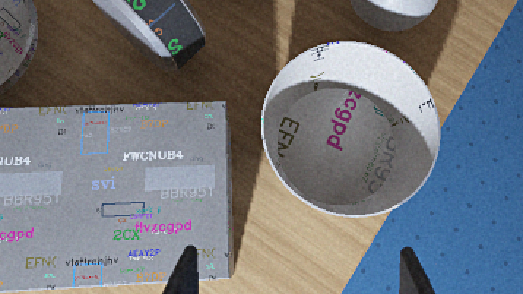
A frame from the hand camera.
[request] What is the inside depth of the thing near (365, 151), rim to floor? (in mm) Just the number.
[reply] 58
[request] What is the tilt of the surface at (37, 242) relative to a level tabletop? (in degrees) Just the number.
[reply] 0
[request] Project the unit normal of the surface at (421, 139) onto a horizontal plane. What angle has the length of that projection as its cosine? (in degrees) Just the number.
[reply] 11
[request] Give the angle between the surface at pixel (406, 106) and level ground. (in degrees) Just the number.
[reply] 79
